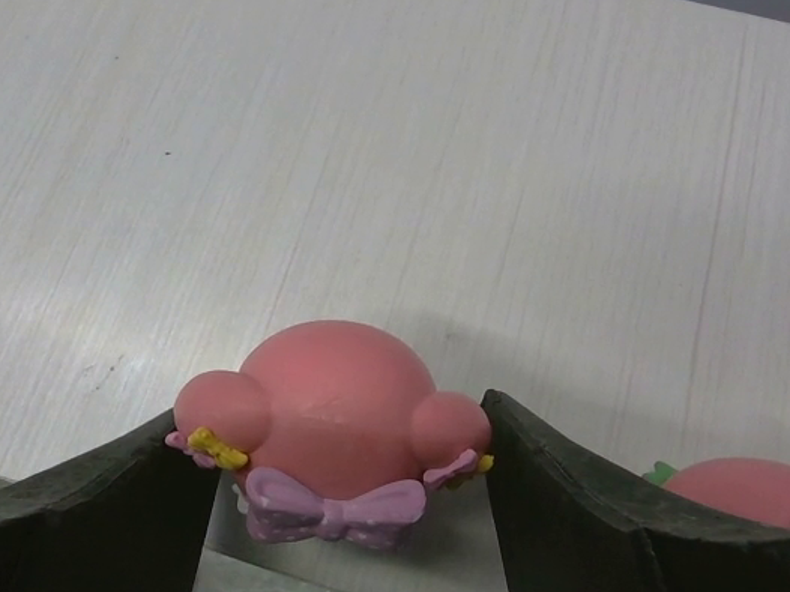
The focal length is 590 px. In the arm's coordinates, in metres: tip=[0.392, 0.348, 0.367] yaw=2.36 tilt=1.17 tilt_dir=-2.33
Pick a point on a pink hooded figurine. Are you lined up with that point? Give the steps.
Pink hooded figurine: at (335, 431)
Spot straight below the gripper: (350, 405)
Offset right in the image ≈ 0.002 m
Offset up in the image ≈ -0.013 m
Image right, in the arm's axes = (cos(yaw), sin(yaw)) = (cos(2.36), sin(2.36)) = (-0.710, 0.704)
Image up, in the arm's axes = (-sin(yaw), cos(yaw)) = (-0.704, -0.710)
Move = offset right · image right + offset up · image up = 0.002 · (-0.710, 0.704) + (-0.013) · (-0.704, -0.710) = (0.008, 0.011) m
Target = tip + move = (0.392, 0.348) + (0.008, 0.011) = (0.400, 0.359) m
Distance to move = √(0.008² + 0.011²) = 0.014 m
Lined up (within 0.02 m)? 0.014 < 0.02, so yes
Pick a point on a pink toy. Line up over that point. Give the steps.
Pink toy: at (766, 492)
Spot straight below the gripper: (350, 405)
Offset right in the image ≈ 0.075 m
Offset up in the image ≈ -0.023 m
Image right, in the arm's axes = (cos(yaw), sin(yaw)) = (cos(2.36), sin(2.36)) = (-0.710, 0.704)
Image up, in the arm's axes = (-sin(yaw), cos(yaw)) = (-0.704, -0.710)
Move = offset right · image right + offset up · image up = 0.075 · (-0.710, 0.704) + (-0.023) · (-0.704, -0.710) = (-0.037, 0.069) m
Target = tip + move = (0.392, 0.348) + (-0.037, 0.069) = (0.355, 0.417) m
Distance to move = √((-0.037)² + 0.069²) = 0.078 m
Lined up to begin with (within 0.02 m)? 0.078 ≥ 0.02, so no
